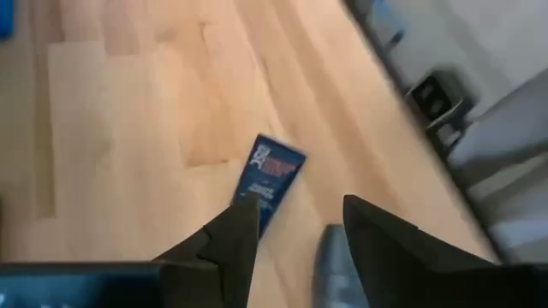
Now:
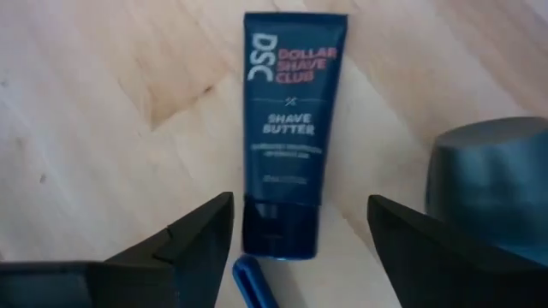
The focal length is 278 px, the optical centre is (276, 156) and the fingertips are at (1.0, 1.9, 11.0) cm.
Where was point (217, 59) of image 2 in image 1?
[235, 149]
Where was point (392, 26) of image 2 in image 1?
[326, 168]
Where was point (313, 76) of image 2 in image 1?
[280, 175]
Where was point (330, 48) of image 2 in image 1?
[293, 166]
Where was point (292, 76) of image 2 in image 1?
[270, 171]
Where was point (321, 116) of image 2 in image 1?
[278, 193]
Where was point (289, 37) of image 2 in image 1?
[276, 153]
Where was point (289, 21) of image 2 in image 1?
[279, 147]
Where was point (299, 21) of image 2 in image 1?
[284, 149]
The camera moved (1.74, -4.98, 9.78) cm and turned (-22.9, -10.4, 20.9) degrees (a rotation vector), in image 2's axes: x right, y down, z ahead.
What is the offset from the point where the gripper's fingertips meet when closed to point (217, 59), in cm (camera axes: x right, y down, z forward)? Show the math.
Match in image 1: (235, 149)
Lens distortion: small
Corrected for the turn = (235, 149) rotated by (22.9, 10.4, -20.9) degrees = (263, 41)
Parallax in x = 263 − 217 = 46 px
Pixels from centre = 263 − 276 = -13 px
Depth = (focal length × move right − pixels from centre × move ahead) / parallax = (278 × 1.74 − (-13) × 9.78) / 46 = (483.72 − (-127.14)) / 46 = 610.86 / 46 = 13.3 cm
Right of the camera = (x − centre x) × depth / focal length = (217 − 276) × 13.3 / 278 = -2.8 cm
Down from the camera = (y − centre y) × depth / focal length = (59 − 156) × 13.3 / 278 = -4.6 cm
Offset = (right, down, depth) − fingertips = (-2.8, -4.6, 13.3) − (1.0, 1.9, 11.0) = (-3.8, -6.5, 2.3) cm
Between the fingers? no
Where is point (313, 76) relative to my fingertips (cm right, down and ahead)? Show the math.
Match in image 1: (280, 175)
Lens distortion: small
Corrected for the turn = (280, 175) rotated by (22.9, 10.4, -20.9) degrees = (318, 49)
Parallax in y = 49 − 76 = -27 px
Pixels from centre = 49 − 156 = -107 px
Depth = (focal length × move down − pixels from centre × move ahead) / parallax = (278 × (-4.98) − (-107) × 9.78) / (-27) = (-1384.44 − (-1046.46)) / (-27) = -337.98 / (-27) = 12.5 cm
Right of the camera = (x − centre x) × depth / focal length = (313 − 276) × 12.5 / 278 = 1.7 cm
Down from the camera = (y − centre y) × depth / focal length = (76 − 156) × 12.5 / 278 = -3.6 cm
Offset = (right, down, depth) − fingertips = (1.7, -3.6, 12.5) − (1.0, 1.9, 11.0) = (0.7, -5.5, 1.5) cm
Between the fingers? no
